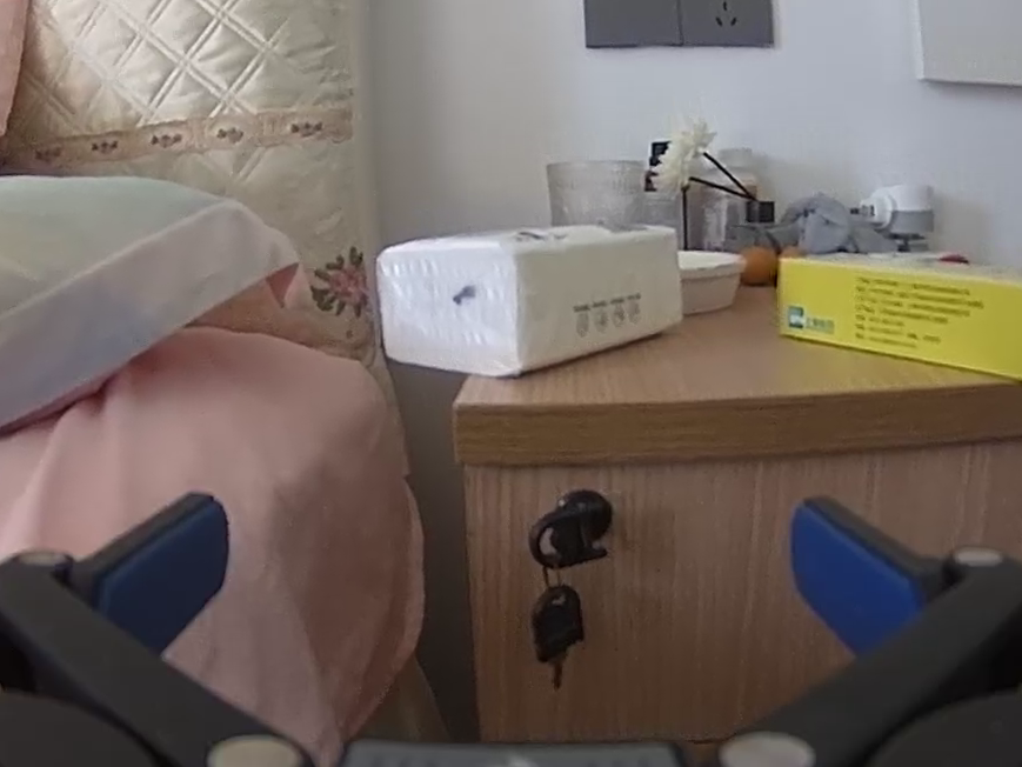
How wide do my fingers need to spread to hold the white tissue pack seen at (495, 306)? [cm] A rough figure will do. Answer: about 6 centimeters
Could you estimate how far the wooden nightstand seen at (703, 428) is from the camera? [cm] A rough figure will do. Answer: about 33 centimeters
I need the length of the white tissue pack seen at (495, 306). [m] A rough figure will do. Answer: about 0.15 meters
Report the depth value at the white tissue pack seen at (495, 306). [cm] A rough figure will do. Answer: about 37 centimeters
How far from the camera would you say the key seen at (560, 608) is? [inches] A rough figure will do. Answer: about 13 inches
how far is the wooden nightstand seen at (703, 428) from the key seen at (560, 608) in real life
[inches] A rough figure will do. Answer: about 4 inches
